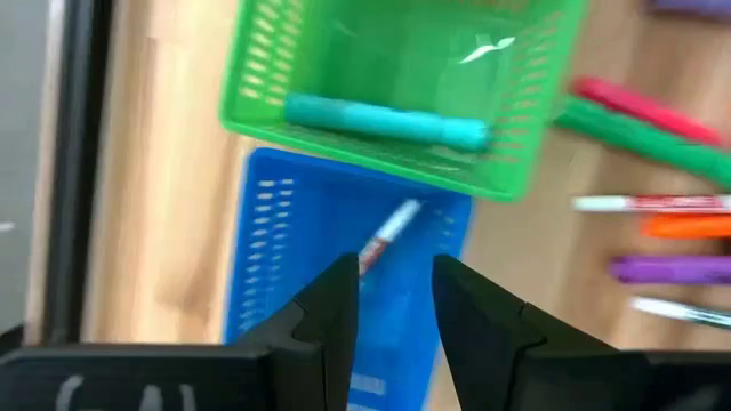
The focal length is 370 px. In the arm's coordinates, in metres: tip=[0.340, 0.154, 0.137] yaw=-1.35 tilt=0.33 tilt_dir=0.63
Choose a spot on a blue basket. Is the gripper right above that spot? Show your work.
Blue basket: at (274, 252)
Spot straight below the gripper: (411, 230)
Gap right in the picture: about -0.084 m
Gap up in the picture: about -0.013 m
Picture right, in the arm's axes = (cos(yaw), sin(yaw)) = (cos(-1.35), sin(-1.35)) = (0.219, -0.976)
Picture up, in the arm's axes = (-sin(yaw), cos(yaw)) = (0.976, 0.219)
Move = gap right * picture right + gap up * picture up = -0.084 * (0.219, -0.976) + (-0.013) * (0.976, 0.219) = (-0.031, 0.079) m
Goal = tip + move = (0.340, 0.154) + (-0.031, 0.079) = (0.309, 0.233) m
Length of the move = sqrt((-0.031)^2 + 0.079^2) = 0.085 m
Lined up (within 0.02 m)? 0.085 >= 0.02, so no
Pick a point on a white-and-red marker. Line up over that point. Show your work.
White-and-red marker: at (388, 234)
Spot straight below the gripper: (411, 230)
Gap right in the picture: about -0.014 m
Gap up in the picture: about -0.002 m
Picture right, in the arm's axes = (cos(yaw), sin(yaw)) = (cos(-1.35), sin(-1.35)) = (0.219, -0.976)
Picture up, in the arm's axes = (-sin(yaw), cos(yaw)) = (0.976, 0.219)
Move = gap right * picture right + gap up * picture up = -0.014 * (0.219, -0.976) + (-0.002) * (0.976, 0.219) = (-0.005, 0.013) m
Goal = tip + move = (0.340, 0.154) + (-0.005, 0.013) = (0.335, 0.167) m
Length of the move = sqrt((-0.005)^2 + 0.013^2) = 0.014 m
Lined up before moving (within 0.02 m)? 0.014 < 0.02, so yes
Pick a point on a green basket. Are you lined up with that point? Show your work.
Green basket: at (246, 107)
Spot straight below the gripper: (411, 230)
Gap right in the picture: about -0.085 m
Gap up in the picture: about 0.069 m
Picture right, in the arm's axes = (cos(yaw), sin(yaw)) = (cos(-1.35), sin(-1.35)) = (0.219, -0.976)
Picture up, in the arm's axes = (-sin(yaw), cos(yaw)) = (0.976, 0.219)
Move = gap right * picture right + gap up * picture up = -0.085 * (0.219, -0.976) + 0.069 * (0.976, 0.219) = (0.049, 0.098) m
Goal = tip + move = (0.340, 0.154) + (0.049, 0.098) = (0.389, 0.252) m
Length of the move = sqrt(0.049^2 + 0.098^2) = 0.110 m
Lined up (within 0.02 m)? 0.110 >= 0.02, so no
